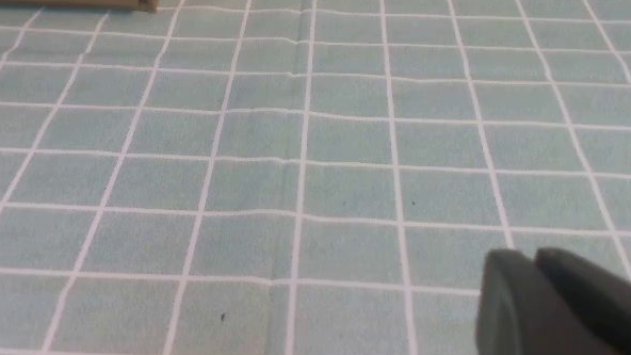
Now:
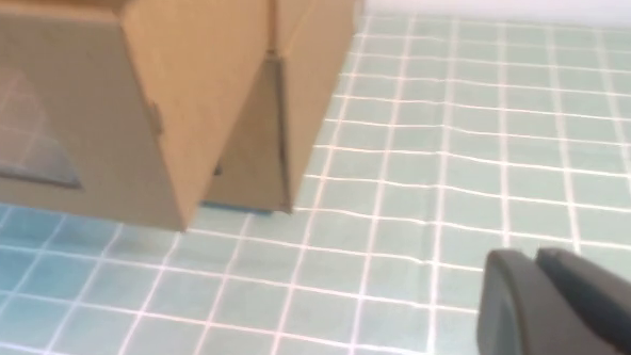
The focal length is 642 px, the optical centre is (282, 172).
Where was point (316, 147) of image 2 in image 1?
out of view
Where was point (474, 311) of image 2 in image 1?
[351, 75]
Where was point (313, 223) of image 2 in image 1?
[179, 19]
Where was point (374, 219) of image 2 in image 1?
[246, 12]
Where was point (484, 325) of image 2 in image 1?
on the gripper
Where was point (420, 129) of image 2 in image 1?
out of view
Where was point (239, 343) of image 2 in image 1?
[94, 119]
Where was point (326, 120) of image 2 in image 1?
out of view
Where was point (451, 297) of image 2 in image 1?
[327, 67]
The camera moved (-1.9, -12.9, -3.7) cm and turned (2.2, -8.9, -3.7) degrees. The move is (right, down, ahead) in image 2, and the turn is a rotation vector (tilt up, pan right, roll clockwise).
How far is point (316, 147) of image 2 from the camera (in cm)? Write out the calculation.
In image 1: out of view, so can't triangulate
Estimated depth ~ 56.1 cm
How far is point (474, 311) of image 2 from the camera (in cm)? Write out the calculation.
In image 1: (351, 75)
Lens distortion: small
Corrected for the turn = (351, 75) rotated by (-2.2, 8.9, 3.7) degrees = (459, 106)
Shift in y = 106 - 311 = -205 px
Pixels from centre = 106 - 172 = -66 px
Depth = (focal length * move down - pixels from centre * move ahead) / shift = (642 * (-12.9) - (-66) * (-3.7)) / (-205) = (-8281.8 - 244.2) / (-205) = -8526 / (-205) = 41.6 cm
